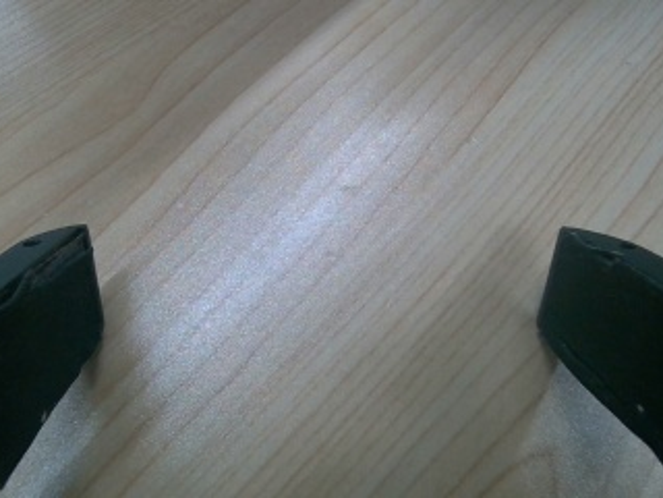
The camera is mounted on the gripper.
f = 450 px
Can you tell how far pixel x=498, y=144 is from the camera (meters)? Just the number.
0.120

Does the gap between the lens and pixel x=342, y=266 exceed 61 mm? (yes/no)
yes

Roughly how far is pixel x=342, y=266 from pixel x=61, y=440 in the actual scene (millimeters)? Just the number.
68

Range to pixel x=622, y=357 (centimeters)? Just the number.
7.4

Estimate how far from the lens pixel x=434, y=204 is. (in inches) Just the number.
4.4

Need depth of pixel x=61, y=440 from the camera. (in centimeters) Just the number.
8.3

